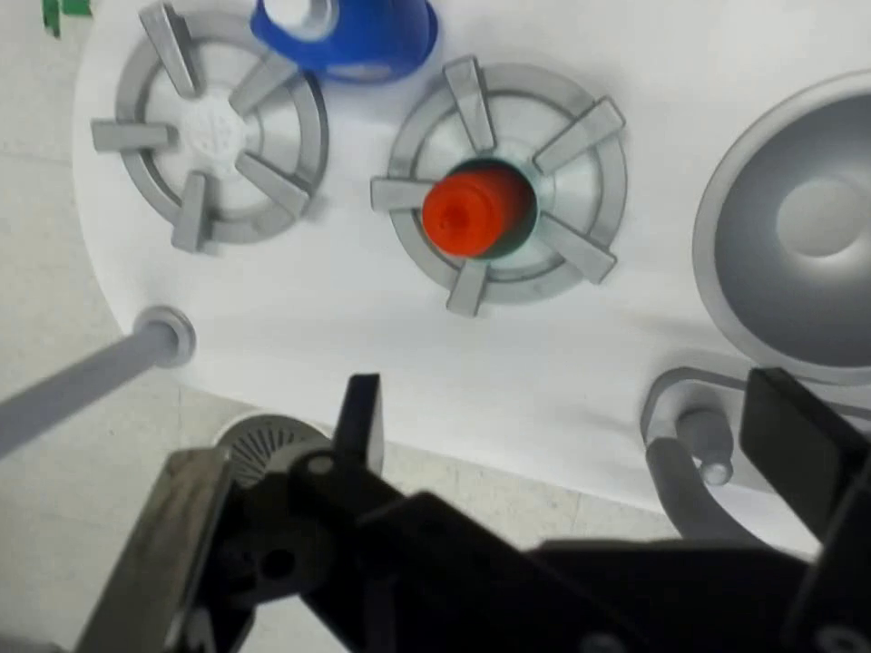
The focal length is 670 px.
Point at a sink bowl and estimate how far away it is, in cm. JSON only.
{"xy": [859, 234], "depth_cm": 36.4}
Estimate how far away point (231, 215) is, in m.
0.431
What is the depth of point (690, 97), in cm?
35.5
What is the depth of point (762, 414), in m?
0.153
